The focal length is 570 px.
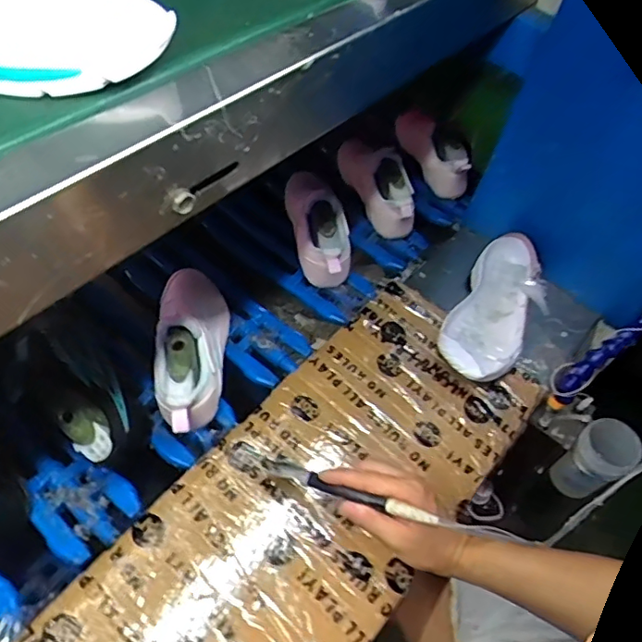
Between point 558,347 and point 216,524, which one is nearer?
point 216,524

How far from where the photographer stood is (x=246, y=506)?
0.58 metres

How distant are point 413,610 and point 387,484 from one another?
1.037 ft

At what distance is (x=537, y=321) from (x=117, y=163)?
0.64 m

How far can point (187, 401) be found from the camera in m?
0.59

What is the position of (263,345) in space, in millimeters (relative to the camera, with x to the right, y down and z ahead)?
(-75, 32, 731)

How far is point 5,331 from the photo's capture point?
1.071 ft

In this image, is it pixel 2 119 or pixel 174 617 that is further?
pixel 174 617

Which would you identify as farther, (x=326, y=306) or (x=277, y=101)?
(x=326, y=306)

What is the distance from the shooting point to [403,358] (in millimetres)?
706

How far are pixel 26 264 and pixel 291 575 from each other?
39.0 centimetres

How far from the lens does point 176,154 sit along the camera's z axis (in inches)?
13.62

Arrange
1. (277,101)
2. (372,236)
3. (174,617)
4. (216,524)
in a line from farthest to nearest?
(372,236) > (216,524) > (174,617) > (277,101)

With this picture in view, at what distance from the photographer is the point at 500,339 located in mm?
727

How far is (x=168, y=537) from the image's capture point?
0.55 metres

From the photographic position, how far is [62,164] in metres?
0.31

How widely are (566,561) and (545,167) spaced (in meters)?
0.49

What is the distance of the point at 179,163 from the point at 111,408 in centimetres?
34.6

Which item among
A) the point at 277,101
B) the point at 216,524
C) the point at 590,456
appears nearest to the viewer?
the point at 277,101

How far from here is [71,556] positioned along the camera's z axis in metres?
0.57

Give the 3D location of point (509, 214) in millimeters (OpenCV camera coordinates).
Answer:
(267, -151, 803)

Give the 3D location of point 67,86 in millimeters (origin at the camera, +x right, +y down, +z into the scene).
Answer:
(-149, -138, 333)

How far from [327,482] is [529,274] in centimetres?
43.0
